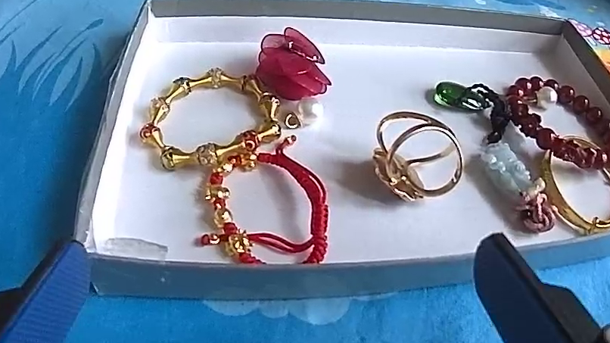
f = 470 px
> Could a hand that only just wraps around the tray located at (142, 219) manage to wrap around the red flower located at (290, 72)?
Yes.
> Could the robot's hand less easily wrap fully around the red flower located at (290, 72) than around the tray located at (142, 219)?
No.
